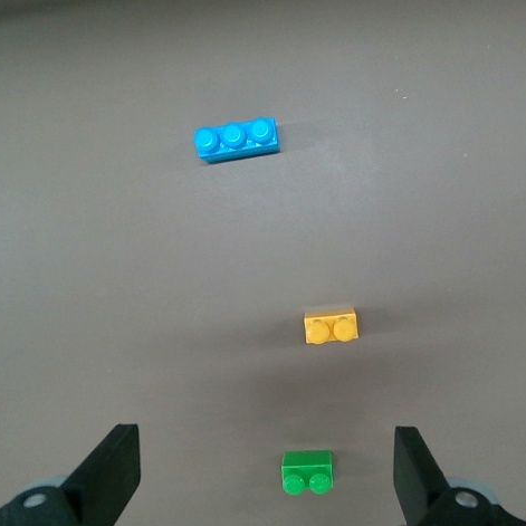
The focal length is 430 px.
(1) If the yellow block seen at (331,325) tows the blue brick seen at (236,139) behind it, which way is the pair heading in the image, left or right?
Solution: Right.
(2) In a horizontally mirrored copy of this shot, the yellow block seen at (331,325) sits on which side of the blue brick seen at (236,139), left or right?
Solution: Left.
